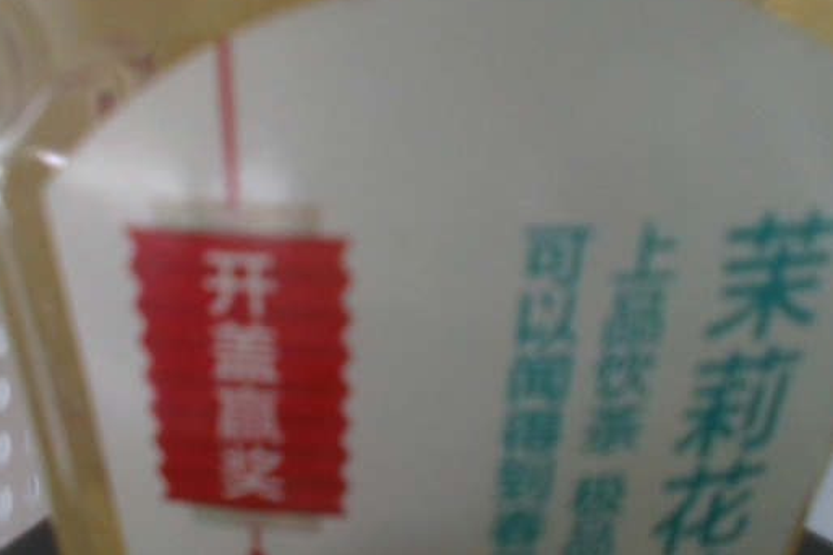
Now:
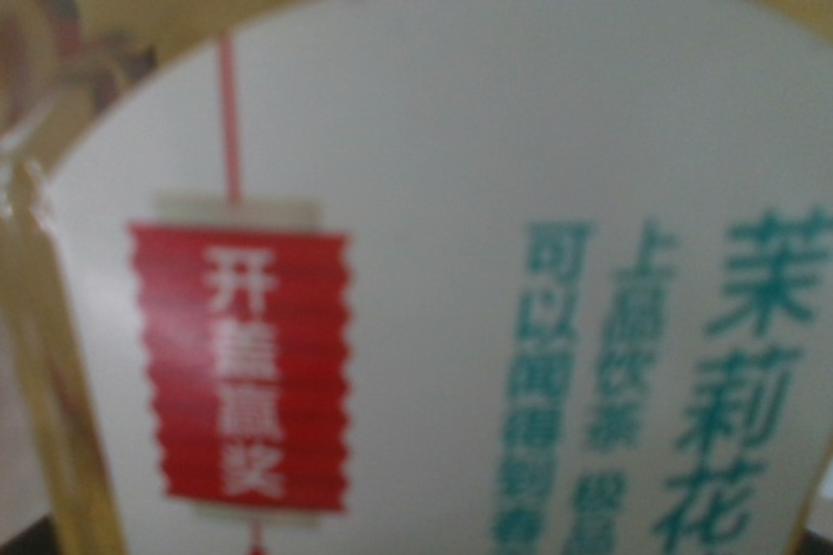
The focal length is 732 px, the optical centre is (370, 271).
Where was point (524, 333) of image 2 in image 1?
moved
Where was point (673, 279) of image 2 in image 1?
moved
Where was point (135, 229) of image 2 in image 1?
moved
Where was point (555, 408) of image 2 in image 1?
moved
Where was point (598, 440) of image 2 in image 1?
moved
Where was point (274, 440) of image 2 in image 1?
moved
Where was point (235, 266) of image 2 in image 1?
moved
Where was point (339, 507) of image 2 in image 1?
moved
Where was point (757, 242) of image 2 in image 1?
moved
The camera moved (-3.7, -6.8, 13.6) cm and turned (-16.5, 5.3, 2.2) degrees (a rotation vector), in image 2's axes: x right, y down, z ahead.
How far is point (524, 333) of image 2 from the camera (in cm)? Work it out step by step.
In image 1: it moved, so can't triangulate
Depth ≈ 7.4 cm
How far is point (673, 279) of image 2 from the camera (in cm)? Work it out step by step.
In image 1: it moved, so can't triangulate
Depth ≈ 7.4 cm
